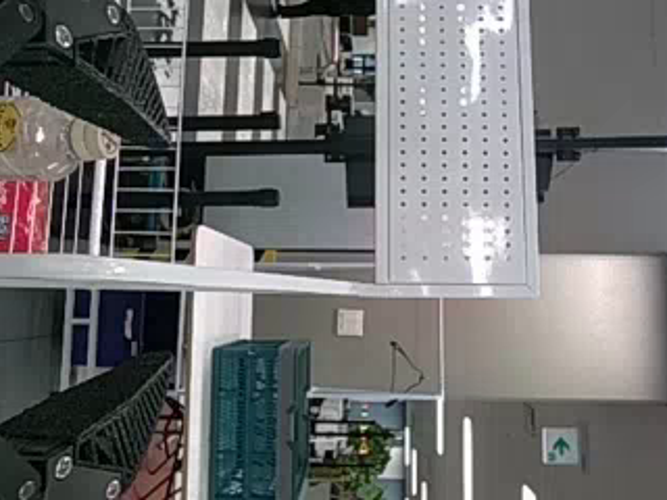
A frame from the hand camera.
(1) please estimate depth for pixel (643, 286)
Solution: 208.7 cm
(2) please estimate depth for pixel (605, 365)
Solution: 206.4 cm
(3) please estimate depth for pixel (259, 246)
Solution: 225.9 cm
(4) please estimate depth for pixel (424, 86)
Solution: 55.4 cm
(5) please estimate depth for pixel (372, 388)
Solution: 210.0 cm
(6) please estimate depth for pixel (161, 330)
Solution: 177.5 cm
